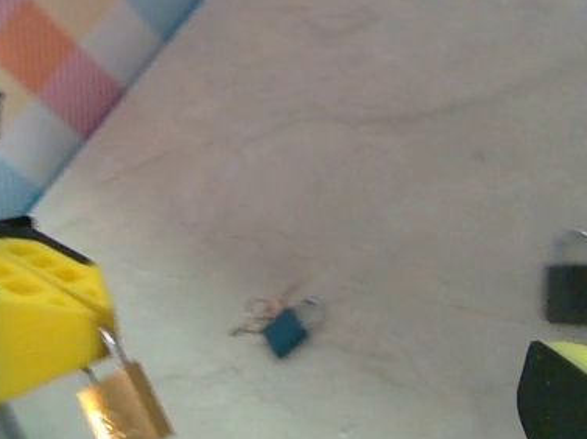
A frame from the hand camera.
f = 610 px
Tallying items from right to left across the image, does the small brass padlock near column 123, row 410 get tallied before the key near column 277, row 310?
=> No.
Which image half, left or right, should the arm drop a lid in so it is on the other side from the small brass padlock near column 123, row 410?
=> Right.
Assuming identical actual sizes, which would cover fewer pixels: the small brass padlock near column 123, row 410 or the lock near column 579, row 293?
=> The lock.
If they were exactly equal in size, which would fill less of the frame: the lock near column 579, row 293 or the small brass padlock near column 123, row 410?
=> The lock.
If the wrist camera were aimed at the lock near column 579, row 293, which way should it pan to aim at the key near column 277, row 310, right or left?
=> Left.
